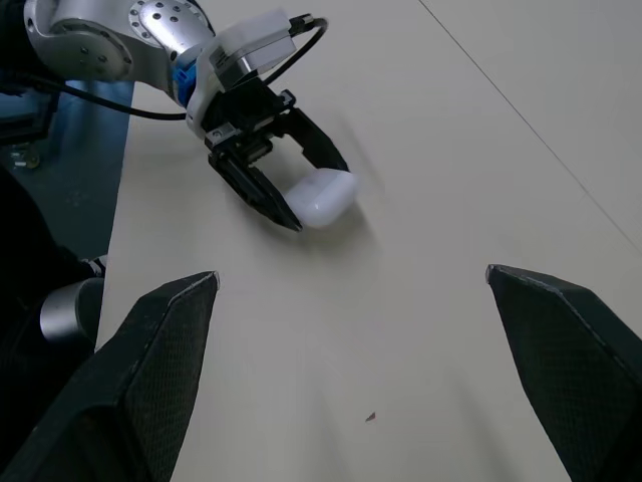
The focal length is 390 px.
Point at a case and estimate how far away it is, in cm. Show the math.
Pixel: (326, 196)
Endpoints: (296, 216), (353, 174)
Apparent span = sqrt((353 - 296)^2 + (216 - 174)^2) = 71 px
True span: about 5.2 cm
Distance = focal length * true span / apparent span = 390 * 5.2 / 71 = 28.6 cm
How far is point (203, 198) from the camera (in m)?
0.333
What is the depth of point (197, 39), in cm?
28.3
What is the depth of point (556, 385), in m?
0.074
